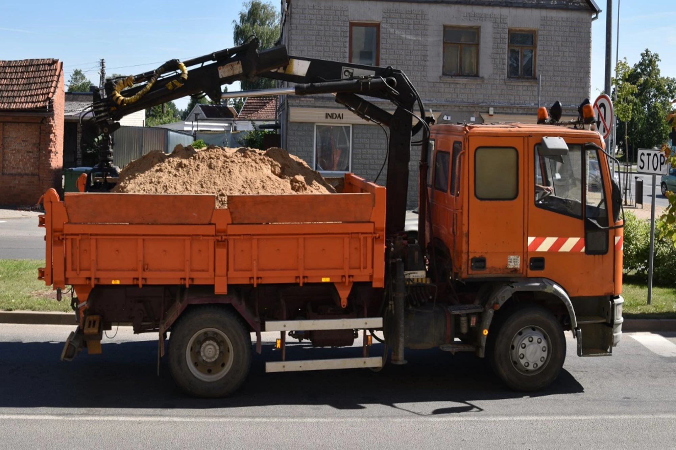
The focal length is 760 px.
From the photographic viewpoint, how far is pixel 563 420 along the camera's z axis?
687cm

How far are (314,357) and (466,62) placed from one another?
18.6 meters

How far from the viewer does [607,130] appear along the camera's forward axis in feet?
40.7

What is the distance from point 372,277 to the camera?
7145 mm

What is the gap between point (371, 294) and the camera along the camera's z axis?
7.72 meters

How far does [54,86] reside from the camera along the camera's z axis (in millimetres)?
25047

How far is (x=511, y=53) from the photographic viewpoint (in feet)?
83.7

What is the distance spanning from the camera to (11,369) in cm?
802

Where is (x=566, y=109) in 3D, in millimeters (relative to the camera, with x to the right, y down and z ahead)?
(7679, -3894, 25531)

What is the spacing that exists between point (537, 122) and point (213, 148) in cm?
359

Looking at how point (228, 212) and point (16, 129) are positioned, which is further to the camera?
point (16, 129)

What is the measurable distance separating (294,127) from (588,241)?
1807cm

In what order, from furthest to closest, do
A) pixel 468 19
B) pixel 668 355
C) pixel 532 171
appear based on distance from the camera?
1. pixel 468 19
2. pixel 668 355
3. pixel 532 171

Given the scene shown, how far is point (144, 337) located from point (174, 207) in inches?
131

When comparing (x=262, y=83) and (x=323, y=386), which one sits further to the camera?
(x=262, y=83)

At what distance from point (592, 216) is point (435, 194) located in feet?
5.43

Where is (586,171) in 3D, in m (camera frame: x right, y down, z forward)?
(2.45, -0.52, 7.50)

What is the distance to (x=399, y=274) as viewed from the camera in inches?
293

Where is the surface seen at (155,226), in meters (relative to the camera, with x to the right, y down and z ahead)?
(-1.65, 0.01, 6.87)

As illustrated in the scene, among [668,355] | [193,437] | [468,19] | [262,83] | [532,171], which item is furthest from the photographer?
[262,83]

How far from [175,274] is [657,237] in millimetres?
9856

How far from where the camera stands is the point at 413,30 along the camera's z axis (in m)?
24.8

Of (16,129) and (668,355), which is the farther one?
(16,129)
